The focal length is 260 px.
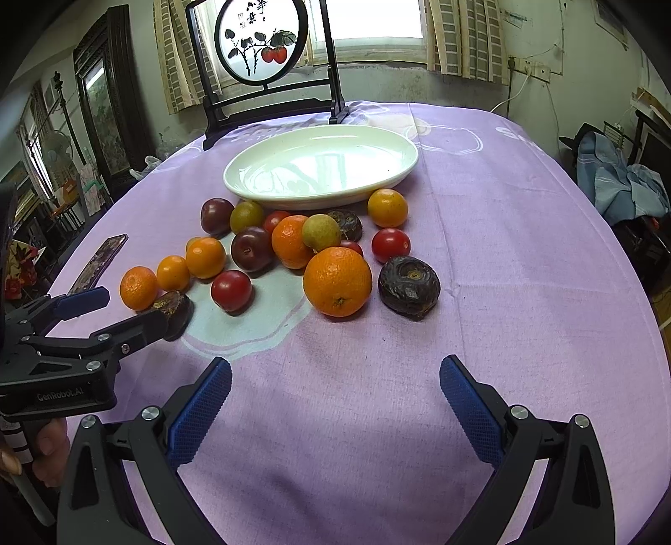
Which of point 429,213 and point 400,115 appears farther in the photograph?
point 400,115

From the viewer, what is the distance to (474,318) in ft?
0.53

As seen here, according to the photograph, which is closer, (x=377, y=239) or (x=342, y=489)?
(x=342, y=489)

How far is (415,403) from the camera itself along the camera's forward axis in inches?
5.22

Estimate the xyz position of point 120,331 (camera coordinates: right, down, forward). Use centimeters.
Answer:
(-11.3, 2.4, 9.8)

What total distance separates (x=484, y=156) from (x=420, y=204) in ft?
0.64

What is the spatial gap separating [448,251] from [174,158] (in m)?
0.67

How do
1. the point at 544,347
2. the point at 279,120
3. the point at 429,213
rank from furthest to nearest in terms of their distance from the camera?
the point at 279,120 > the point at 429,213 > the point at 544,347

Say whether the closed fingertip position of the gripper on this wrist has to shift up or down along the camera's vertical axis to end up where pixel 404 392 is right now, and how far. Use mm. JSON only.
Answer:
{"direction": "down", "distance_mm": 26}

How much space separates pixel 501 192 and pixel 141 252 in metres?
0.47

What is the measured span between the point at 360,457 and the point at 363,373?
0.05m

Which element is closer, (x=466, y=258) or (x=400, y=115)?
(x=466, y=258)

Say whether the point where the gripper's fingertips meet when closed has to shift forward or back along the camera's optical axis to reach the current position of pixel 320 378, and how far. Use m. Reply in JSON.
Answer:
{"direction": "forward", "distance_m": 0.022}

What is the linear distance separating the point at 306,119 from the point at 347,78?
0.64 m

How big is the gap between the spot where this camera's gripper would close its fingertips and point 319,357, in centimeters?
3.5

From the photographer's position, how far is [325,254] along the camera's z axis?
0.533 feet

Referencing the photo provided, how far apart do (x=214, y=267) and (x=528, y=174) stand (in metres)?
0.43

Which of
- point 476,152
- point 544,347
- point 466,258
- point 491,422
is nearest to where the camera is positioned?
point 491,422

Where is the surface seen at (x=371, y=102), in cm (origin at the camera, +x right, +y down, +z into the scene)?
(9.3, -49.0, 56.4)

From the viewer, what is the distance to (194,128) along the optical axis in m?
1.14

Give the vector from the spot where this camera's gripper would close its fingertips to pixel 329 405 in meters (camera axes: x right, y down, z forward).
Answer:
(-0.005, 0.033, 0.010)

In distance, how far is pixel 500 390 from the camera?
0.411 ft

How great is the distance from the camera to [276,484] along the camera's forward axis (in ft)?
0.36

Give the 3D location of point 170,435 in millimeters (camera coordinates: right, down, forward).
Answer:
(-50, 45, 56)

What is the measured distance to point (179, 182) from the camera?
1.307 feet

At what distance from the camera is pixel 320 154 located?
36.6 centimetres

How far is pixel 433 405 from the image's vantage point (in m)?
0.13
